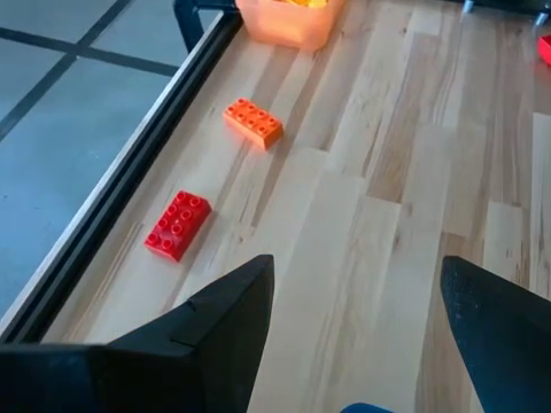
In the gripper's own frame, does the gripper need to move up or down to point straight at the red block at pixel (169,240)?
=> down
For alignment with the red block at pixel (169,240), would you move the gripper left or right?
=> left
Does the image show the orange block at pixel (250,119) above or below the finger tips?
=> Above
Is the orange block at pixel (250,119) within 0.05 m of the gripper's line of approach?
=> Nope
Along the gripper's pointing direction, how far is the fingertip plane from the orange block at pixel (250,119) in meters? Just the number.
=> 0.322
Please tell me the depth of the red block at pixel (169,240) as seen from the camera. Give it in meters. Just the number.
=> 0.340
